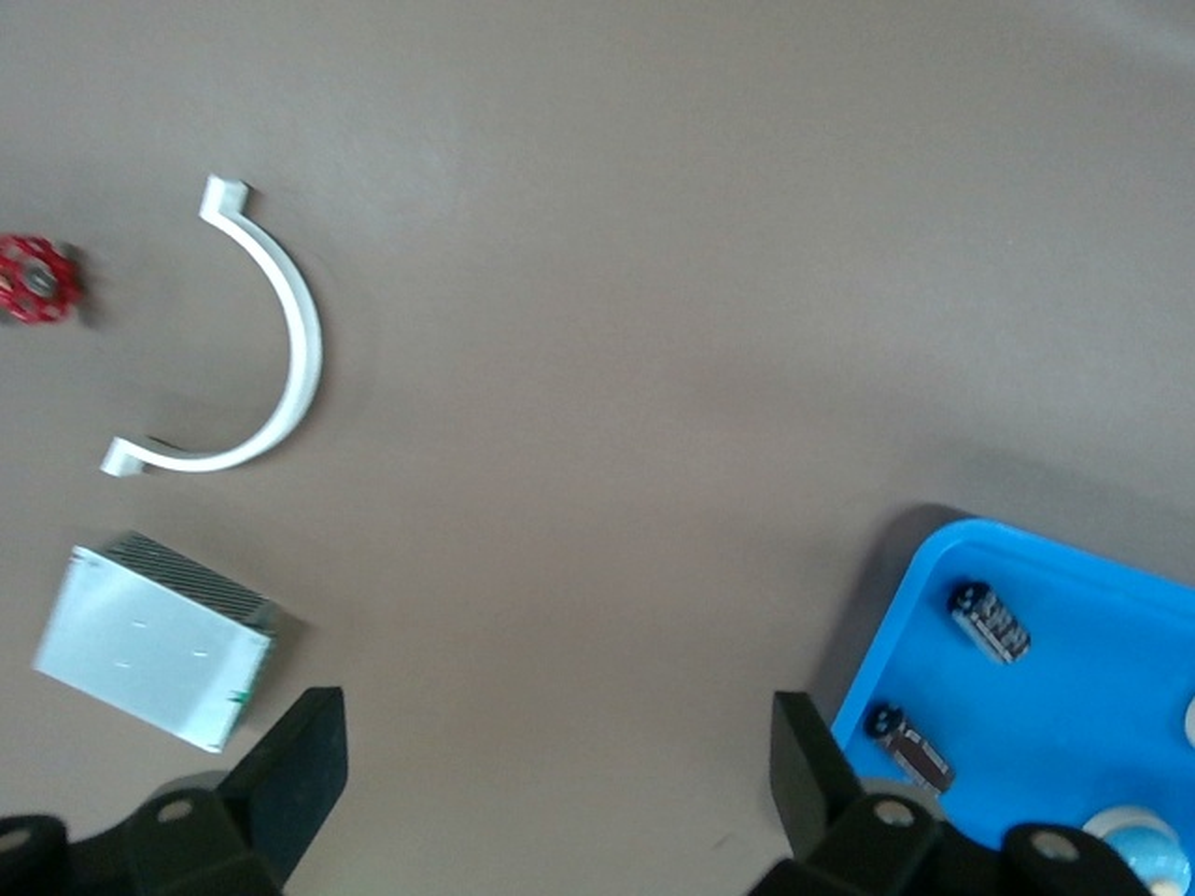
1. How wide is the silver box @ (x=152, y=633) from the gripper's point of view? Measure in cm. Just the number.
13.2
